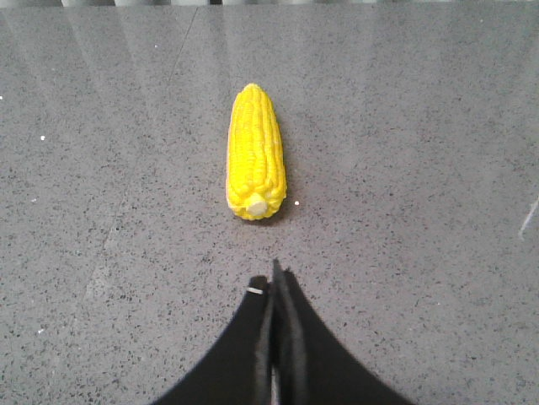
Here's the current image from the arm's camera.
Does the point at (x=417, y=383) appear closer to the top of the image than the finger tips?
No.

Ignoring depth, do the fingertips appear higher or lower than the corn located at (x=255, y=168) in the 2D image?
The fingertips are lower in the 2D image.

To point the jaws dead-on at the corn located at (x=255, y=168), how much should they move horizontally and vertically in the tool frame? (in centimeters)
You'd move 1.3 centimeters left and 2.5 centimeters down.

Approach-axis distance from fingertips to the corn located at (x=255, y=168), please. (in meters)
0.211 meters forward.

